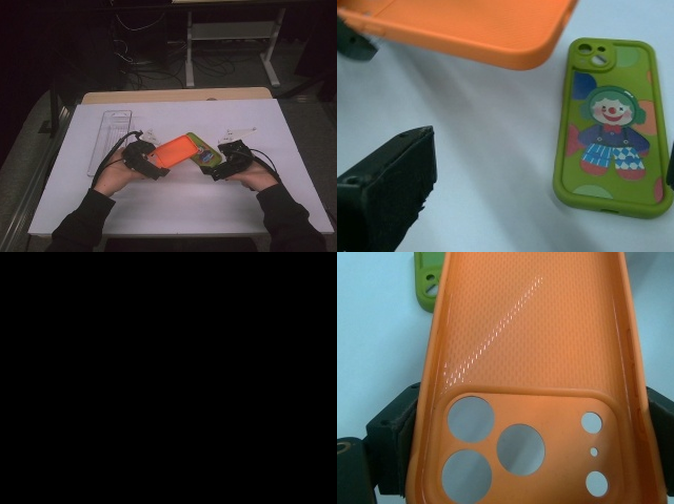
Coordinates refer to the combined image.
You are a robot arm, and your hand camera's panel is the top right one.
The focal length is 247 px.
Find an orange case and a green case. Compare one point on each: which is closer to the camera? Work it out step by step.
Orange case: at (474, 15), depth ≈ 14.1 cm
Green case: at (612, 128), depth ≈ 18.0 cm
Comparison: 14.1 < 18.0
Closer to the camera: orange case
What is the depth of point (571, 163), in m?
0.17
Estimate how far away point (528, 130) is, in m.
0.20
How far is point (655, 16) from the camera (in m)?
0.26
